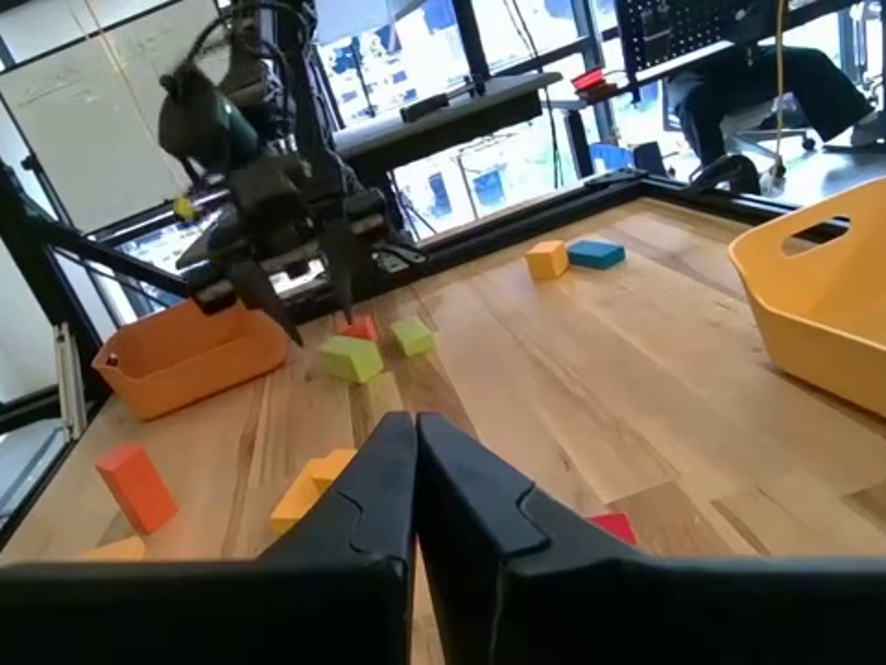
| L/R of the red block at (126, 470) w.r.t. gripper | left |
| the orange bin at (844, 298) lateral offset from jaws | right by 29.0 centimeters |
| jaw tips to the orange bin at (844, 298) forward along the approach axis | 26.4 centimeters |
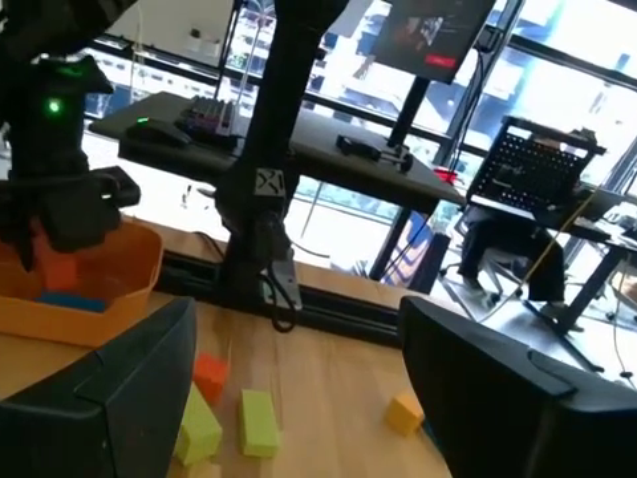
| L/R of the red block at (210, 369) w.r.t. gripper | left |
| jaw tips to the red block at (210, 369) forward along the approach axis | 23.7 centimeters |
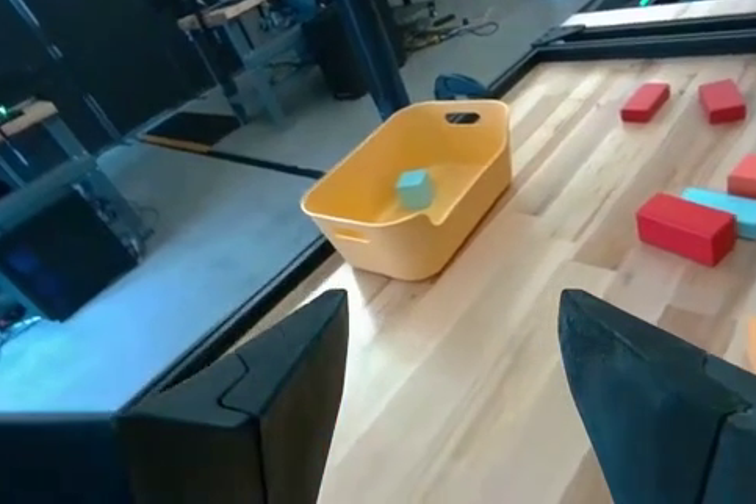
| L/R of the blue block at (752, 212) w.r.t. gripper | right |
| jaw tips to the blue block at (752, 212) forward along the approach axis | 25.2 centimeters |
